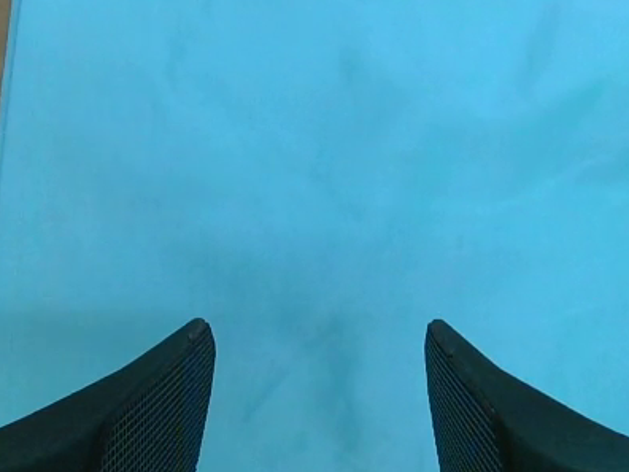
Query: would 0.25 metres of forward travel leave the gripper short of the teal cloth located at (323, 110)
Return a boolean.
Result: false
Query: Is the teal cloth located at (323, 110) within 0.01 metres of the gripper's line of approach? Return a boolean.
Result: false
